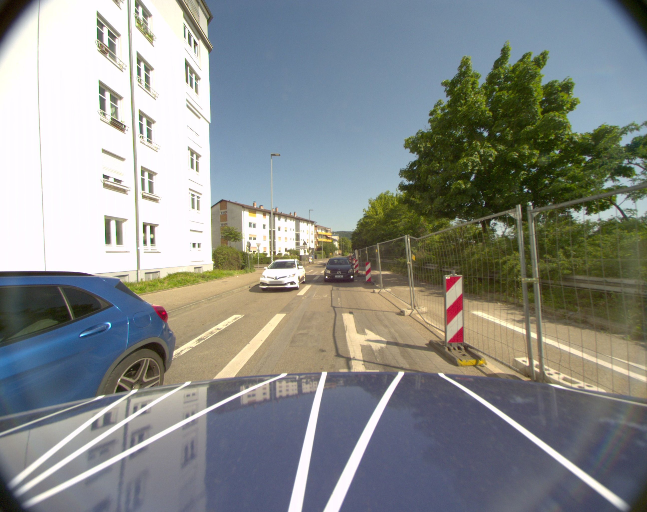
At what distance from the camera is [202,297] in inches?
363

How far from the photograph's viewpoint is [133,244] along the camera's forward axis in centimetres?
1099

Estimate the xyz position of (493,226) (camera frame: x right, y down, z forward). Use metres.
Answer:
(10.56, -2.03, 14.23)

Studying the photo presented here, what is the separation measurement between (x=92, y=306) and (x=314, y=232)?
77.1 m

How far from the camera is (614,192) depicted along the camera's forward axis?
247 inches

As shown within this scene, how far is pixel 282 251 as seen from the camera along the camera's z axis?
63.7 meters

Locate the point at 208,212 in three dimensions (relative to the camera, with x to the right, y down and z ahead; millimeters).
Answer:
(-9025, -3563, 17607)

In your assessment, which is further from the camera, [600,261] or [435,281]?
[435,281]

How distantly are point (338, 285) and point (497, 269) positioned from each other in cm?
734

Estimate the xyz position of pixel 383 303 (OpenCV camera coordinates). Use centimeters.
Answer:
(203, 156, 791)

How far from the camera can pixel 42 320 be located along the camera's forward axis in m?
1.69

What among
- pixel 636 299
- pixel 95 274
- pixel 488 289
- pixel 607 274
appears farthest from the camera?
pixel 95 274

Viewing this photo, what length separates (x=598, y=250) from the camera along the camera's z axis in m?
5.44

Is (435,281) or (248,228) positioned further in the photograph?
(248,228)

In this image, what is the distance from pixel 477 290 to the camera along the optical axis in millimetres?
8326

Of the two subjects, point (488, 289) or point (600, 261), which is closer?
point (600, 261)

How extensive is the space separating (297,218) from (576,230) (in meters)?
66.3

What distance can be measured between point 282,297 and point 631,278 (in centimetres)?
980

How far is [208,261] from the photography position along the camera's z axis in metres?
17.5

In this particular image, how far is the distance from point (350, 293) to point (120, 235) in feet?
36.2

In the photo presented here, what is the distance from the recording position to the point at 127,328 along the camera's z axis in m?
2.22

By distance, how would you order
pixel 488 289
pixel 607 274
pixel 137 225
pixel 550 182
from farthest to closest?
pixel 137 225
pixel 550 182
pixel 488 289
pixel 607 274

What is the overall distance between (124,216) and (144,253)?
6.87 ft
